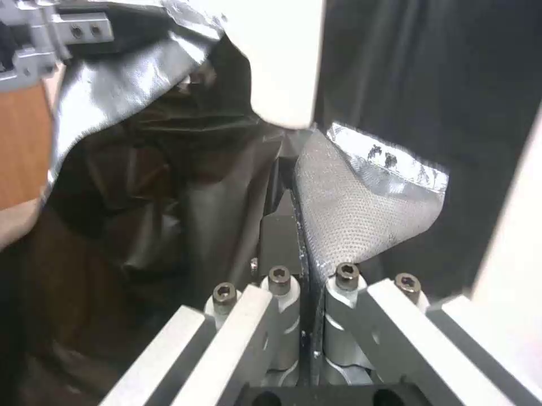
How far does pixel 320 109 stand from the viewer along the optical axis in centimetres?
46.1

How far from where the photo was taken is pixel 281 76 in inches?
20.41
